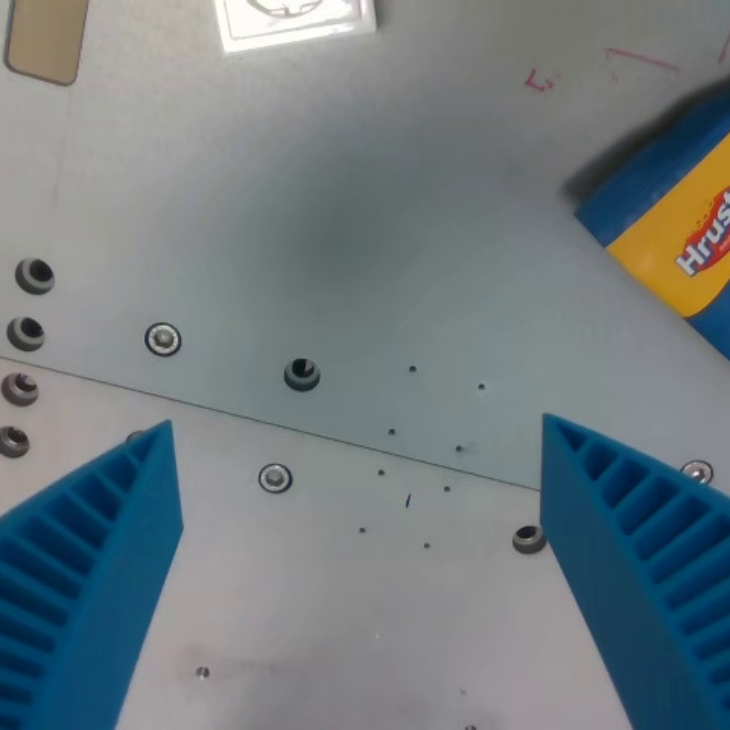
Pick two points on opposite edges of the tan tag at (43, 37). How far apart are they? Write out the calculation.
Physical span ≈ 3.4 cm
Opposite edges: (7, 32), (81, 44)
Span in pixels = √((81 − 7)² + (44 − 32)²) = 75 px
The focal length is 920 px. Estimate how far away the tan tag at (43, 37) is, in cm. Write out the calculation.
Distance from the camera = focal length × physical span / span in pixels = 920 × 3.4 / 75 = 41.7 cm
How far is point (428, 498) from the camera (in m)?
0.551
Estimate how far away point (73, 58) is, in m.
0.438
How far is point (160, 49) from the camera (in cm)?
43.6
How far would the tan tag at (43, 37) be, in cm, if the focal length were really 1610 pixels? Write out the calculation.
Distance from the camera = focal length × physical span / span in pixels = 1610 × 3.4 / 75 = 73.0 cm
